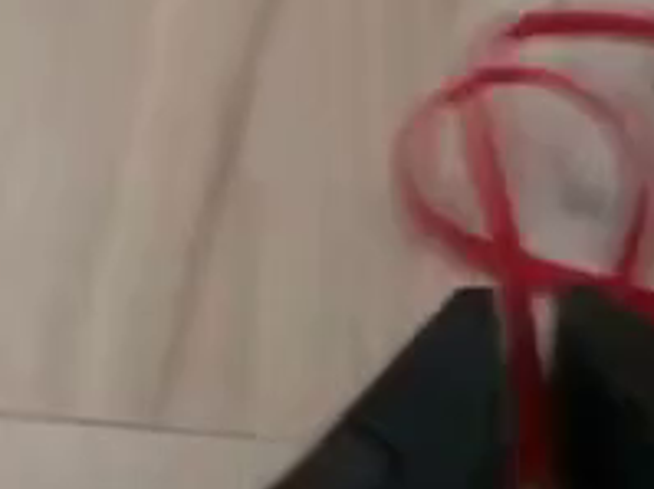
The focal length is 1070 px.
**Question:** Need to know the nearer one: the spot at <451, 461> or the spot at <580, 234>.
a. the spot at <451, 461>
b. the spot at <580, 234>
**Answer:** a

**Question:** How far do you reckon the spot at <599, 228> is from the spot at <64, 159>?
a. 6.6 cm
b. 11.7 cm
**Answer:** a

**Question:** The spot at <599, 228> nearer to the lens than the spot at <64, 159>?
a. No
b. Yes
**Answer:** b

**Question:** Checking: how far is the spot at <264, 77> from my camera right now?
a. 8.4 cm
b. 13.2 cm
**Answer:** b

**Question:** Can you tell if the spot at <412, 73> is more than 6 cm away from the camera?
a. Yes
b. No
**Answer:** a

**Question:** The spot at <290, 73> is how far from the camera?
a. 13.1 cm
b. 20.8 cm
**Answer:** a

